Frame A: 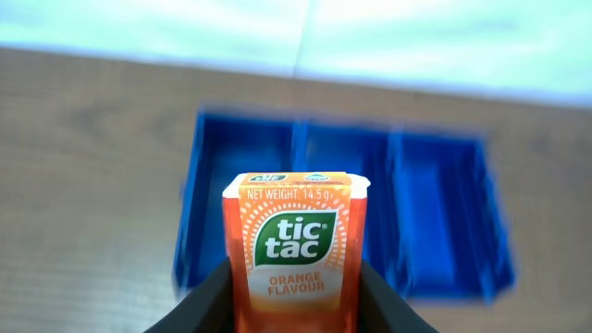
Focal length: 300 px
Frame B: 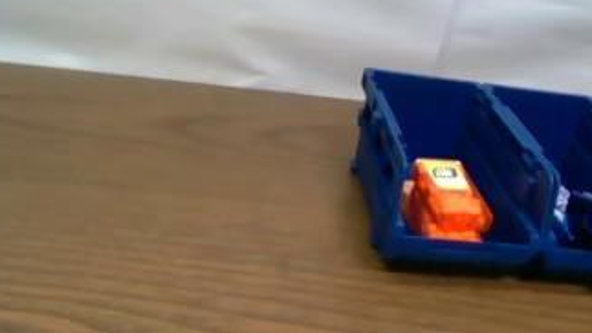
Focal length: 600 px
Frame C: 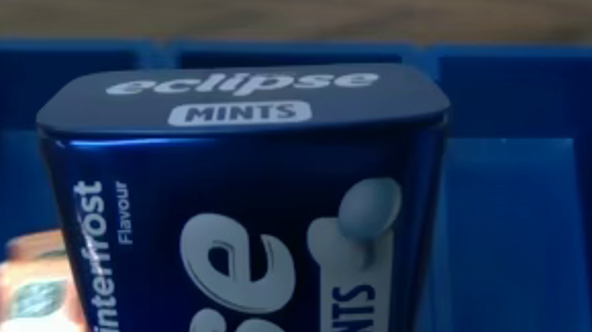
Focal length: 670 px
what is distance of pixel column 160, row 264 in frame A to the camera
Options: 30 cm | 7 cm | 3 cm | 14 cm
30 cm
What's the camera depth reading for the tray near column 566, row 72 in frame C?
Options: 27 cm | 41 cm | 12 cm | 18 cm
27 cm
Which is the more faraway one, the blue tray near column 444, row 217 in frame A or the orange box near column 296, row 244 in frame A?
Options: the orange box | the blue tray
the blue tray
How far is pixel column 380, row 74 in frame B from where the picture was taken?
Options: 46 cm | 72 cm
46 cm
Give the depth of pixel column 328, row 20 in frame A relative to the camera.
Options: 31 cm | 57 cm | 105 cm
31 cm
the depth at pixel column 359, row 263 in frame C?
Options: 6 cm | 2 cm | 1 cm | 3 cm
6 cm
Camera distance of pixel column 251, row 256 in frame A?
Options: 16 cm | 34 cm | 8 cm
8 cm
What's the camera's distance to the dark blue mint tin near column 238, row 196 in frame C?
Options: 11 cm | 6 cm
6 cm
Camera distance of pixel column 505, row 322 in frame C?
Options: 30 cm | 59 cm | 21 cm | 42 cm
30 cm
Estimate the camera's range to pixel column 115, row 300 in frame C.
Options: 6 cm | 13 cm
6 cm
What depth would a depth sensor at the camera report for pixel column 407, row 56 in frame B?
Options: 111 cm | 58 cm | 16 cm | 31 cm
58 cm
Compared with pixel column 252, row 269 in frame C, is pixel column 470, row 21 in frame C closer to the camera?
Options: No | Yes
No
